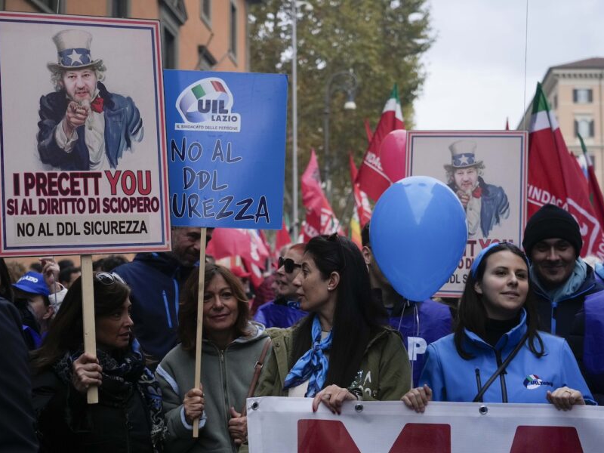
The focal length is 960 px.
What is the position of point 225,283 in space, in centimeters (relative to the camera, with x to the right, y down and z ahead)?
(-40, 30, 498)

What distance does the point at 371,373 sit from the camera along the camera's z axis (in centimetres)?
402

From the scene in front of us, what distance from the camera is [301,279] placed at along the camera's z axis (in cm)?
428

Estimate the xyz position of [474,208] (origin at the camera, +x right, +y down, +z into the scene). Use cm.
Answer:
(109, -12, 603)

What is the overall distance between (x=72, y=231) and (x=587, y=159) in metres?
11.1

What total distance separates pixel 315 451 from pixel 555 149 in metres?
4.46

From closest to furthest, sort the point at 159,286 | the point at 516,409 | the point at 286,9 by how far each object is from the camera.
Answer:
the point at 516,409
the point at 159,286
the point at 286,9

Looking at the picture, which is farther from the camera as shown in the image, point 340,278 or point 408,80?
point 408,80

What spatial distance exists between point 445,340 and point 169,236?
4.39ft

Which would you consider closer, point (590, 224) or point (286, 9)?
point (590, 224)

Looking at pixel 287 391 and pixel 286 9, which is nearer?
pixel 287 391

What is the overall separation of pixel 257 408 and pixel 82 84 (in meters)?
1.67

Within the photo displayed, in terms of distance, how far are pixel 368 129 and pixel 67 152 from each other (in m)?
10.2

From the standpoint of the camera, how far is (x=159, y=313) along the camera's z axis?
225 inches

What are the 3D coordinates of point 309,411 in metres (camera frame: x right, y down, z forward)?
(0.03, 0.78, 4.02)

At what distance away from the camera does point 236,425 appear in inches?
179

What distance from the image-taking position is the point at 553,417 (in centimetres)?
391

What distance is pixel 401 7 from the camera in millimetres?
37999

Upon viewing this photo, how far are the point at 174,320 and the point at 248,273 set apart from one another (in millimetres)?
8392

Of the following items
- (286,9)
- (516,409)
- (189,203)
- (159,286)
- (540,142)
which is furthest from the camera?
(286,9)

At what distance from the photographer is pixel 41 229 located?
4.29 m

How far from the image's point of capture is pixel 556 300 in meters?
5.11

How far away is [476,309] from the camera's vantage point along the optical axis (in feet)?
13.6
